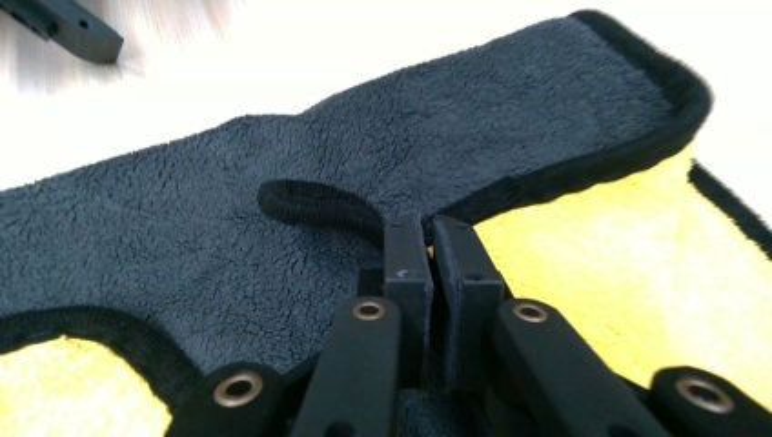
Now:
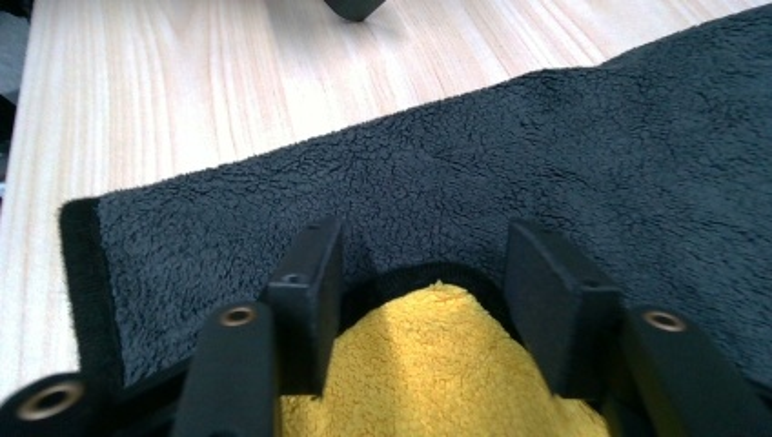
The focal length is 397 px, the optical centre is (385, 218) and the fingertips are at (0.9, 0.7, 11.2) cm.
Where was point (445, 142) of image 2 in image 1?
[135, 191]
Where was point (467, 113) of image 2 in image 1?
[165, 161]
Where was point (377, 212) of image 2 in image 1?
[54, 264]
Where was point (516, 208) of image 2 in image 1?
[193, 250]
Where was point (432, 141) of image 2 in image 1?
[122, 190]
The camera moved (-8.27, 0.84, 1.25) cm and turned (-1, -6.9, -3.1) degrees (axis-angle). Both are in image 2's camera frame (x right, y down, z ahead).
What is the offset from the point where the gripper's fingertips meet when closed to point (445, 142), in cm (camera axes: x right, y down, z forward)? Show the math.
In image 1: (135, 191)
Lens distortion: small
Without the rotation = (135, 191) rotated by (1, 6.9, 3.1) degrees = (199, 175)
Disparity in x = 199 - 445 = -246 px
Pixels from centre = 199 - 385 = -186 px
Depth = (focal length × move right - pixels from centre × move ahead) / disparity = (397 × (-8.27) - (-186) × 1.25) / (-246) = (-3283.19 - (-232.5)) / (-246) = -3050.69 / (-246) = 12.4 cm
Right of the camera = (x - centre x) × depth / focal length = (445 - 385) × 12.4 / 397 = 1.9 cm
Down from the camera = (y - centre y) × depth / focal length = (142 - 218) × 12.4 / 397 = -2.4 cm
Offset = (right, down, depth) - fingertips = (1.9, -2.4, 12.4) - (0.9, 0.7, 11.2) = (1.0, -3.1, 1.2) cm
Is that point where the fingertips would close? no
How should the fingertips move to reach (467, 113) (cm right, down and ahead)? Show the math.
In image 1: (165, 161)
Lens distortion: small
Without the rotation = (165, 161) rotated by (1, 6.9, 3.1) degrees = (227, 147)
Disparity in x = 227 - 467 = -240 px
Pixels from centre = 227 - 385 = -158 px
Depth = (focal length × move right - pixels from centre × move ahead) / disparity = (397 × (-8.27) - (-158) × 1.25) / (-240) = (-3283.19 - (-197.5)) / (-240) = -3085.69 / (-240) = 12.9 cm
Right of the camera = (x - centre x) × depth / focal length = (467 - 385) × 12.9 / 397 = 2.7 cm
Down from the camera = (y - centre y) × depth / focal length = (113 - 218) × 12.9 / 397 = -3.4 cm
Offset = (right, down, depth) - fingertips = (2.7, -3.4, 12.9) - (0.9, 0.7, 11.2) = (1.8, -4.1, 1.7) cm
Is that point where the fingertips would close? no
